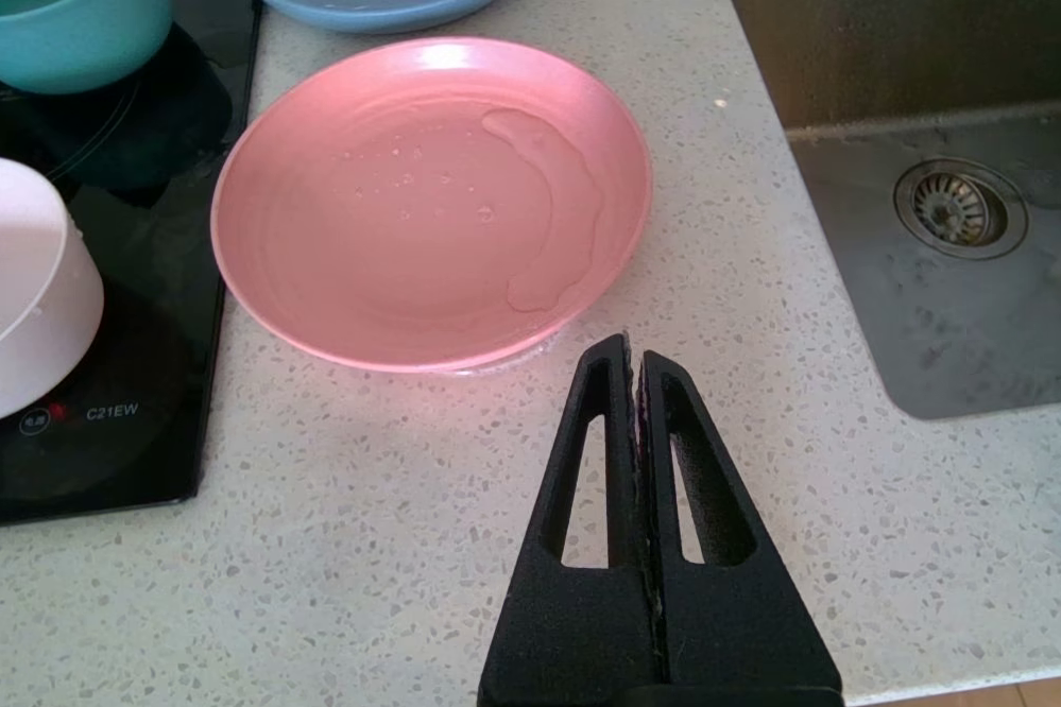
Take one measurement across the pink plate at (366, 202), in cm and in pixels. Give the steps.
Actual size ≈ 19.0 cm
Edges: (214, 199), (649, 210)
Size in the image = √((649 − 214)² + (210 − 199)²) = 435 px
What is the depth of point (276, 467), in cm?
29.9
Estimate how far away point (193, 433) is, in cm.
29.9
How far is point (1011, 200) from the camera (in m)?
0.621
